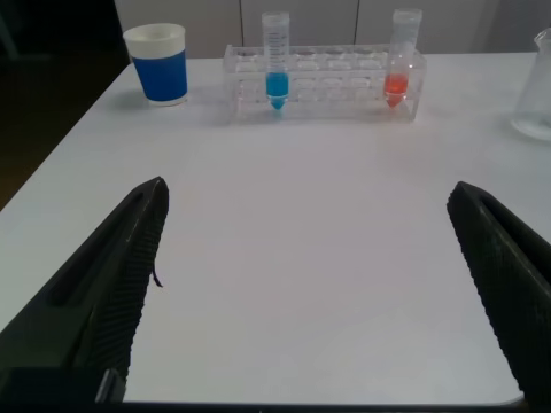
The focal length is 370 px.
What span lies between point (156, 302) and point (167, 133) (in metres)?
0.250

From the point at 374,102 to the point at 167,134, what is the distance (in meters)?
0.261

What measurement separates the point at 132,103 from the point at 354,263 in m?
0.399

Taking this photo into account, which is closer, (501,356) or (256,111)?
(501,356)

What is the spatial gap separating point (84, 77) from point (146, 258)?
9.795ft

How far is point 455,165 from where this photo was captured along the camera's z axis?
15.42 inches

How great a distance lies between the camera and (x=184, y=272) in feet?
0.947

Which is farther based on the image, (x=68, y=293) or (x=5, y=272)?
(x=5, y=272)

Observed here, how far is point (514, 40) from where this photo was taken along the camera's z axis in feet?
3.915

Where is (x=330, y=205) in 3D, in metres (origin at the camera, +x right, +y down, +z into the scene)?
(0.051, -0.001, 0.346)

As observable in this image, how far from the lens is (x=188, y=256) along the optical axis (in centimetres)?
30.1

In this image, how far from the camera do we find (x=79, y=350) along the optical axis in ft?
0.218

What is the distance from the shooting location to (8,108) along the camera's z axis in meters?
2.278

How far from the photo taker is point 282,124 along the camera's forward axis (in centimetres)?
46.3

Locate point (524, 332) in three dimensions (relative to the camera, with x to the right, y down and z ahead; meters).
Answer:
(0.055, 0.028, 0.081)

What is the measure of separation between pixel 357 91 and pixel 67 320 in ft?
1.447

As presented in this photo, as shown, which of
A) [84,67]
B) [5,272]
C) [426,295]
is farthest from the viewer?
[84,67]

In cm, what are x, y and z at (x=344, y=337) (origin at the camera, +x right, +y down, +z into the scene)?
(4.6, 8.7, 24.6)

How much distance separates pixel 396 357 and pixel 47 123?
242.4 centimetres

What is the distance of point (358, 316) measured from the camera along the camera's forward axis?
0.258 metres

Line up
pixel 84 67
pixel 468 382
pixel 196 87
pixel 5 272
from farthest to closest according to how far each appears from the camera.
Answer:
pixel 84 67, pixel 196 87, pixel 5 272, pixel 468 382

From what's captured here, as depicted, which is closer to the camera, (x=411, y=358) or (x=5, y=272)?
(x=411, y=358)

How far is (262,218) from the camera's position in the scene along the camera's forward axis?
0.333 m
